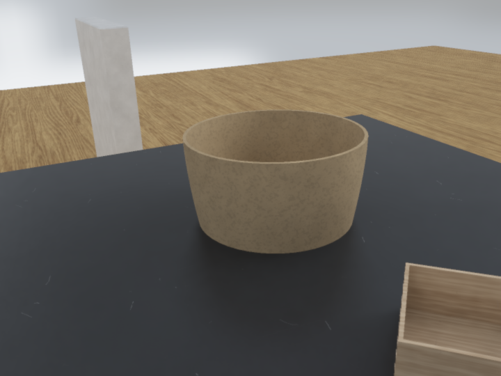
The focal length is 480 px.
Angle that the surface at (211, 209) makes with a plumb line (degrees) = 7
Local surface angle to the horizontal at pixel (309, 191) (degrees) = 85
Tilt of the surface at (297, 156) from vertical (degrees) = 7
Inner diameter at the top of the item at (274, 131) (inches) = 5.4
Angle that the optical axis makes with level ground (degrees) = 23
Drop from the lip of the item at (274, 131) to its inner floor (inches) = 2.7
